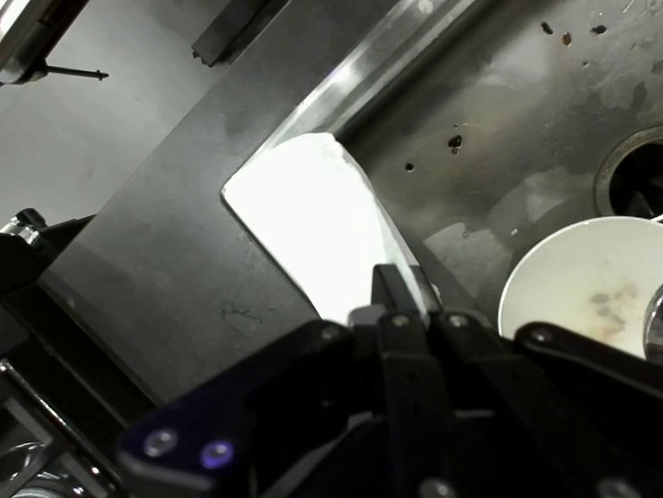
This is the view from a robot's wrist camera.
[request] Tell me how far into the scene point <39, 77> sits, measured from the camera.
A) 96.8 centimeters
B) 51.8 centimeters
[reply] B)
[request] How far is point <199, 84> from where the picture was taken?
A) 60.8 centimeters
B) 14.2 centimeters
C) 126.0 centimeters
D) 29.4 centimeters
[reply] C)
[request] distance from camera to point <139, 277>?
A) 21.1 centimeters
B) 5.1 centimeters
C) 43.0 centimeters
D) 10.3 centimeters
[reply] C)
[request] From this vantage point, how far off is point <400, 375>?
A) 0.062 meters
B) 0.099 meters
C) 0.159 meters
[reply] B)
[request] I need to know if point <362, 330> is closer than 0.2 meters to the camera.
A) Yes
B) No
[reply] A)
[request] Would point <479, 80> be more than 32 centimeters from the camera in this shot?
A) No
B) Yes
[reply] B)
